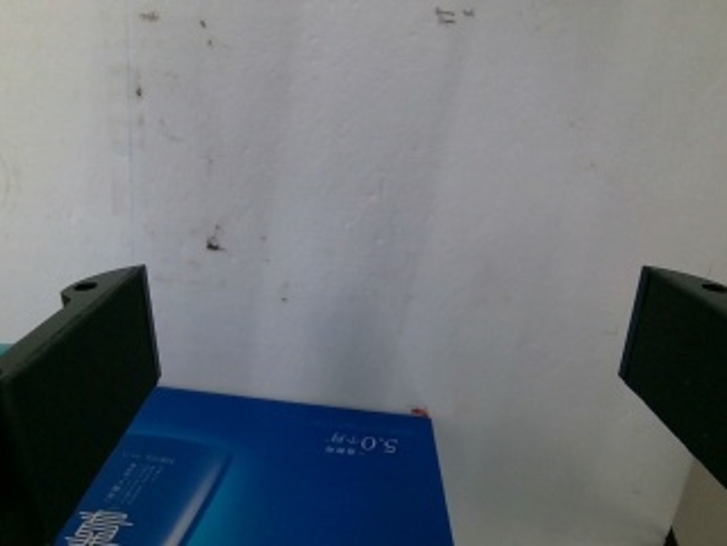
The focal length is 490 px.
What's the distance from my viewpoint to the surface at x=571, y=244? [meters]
~0.232 meters
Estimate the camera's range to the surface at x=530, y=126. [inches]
~8.6 inches
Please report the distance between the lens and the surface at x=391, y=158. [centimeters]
~22.3 centimeters
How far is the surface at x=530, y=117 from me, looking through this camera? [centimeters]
~21.7 centimeters
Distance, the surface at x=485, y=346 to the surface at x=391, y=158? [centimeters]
~10.3 centimeters
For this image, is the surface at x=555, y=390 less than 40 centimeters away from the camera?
Yes
